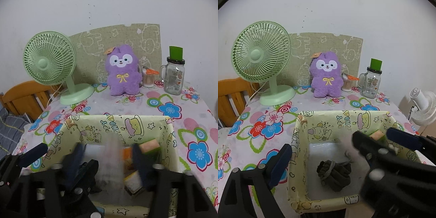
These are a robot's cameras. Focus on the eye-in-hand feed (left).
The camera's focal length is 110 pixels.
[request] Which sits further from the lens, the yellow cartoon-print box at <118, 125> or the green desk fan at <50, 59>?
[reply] the green desk fan
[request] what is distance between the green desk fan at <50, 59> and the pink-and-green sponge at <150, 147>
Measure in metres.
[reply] approx. 0.368 metres
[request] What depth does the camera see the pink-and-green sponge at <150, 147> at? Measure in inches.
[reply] approx. 6.6 inches
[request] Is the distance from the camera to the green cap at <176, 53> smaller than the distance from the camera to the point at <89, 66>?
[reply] yes
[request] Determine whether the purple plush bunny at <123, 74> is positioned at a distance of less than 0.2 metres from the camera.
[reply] no
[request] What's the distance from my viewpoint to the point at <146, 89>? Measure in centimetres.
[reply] approx. 43.9 centimetres
